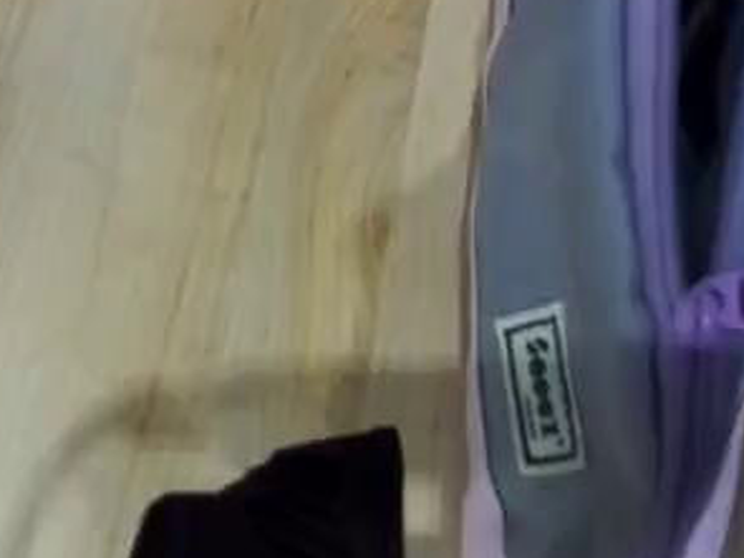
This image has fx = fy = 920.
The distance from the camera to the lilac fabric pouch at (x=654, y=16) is 0.187 meters.
